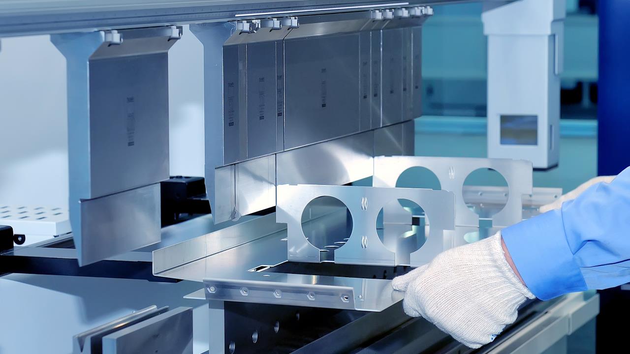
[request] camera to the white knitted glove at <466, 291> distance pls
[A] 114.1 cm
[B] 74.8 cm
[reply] A
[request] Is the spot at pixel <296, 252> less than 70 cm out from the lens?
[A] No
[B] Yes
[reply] A
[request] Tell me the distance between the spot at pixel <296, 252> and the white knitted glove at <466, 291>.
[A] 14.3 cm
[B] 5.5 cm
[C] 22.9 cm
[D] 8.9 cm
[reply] C
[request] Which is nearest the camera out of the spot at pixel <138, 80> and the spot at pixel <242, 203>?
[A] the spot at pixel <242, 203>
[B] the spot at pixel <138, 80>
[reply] B
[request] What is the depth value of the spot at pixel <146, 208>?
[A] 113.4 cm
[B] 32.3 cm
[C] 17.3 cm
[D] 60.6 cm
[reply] A
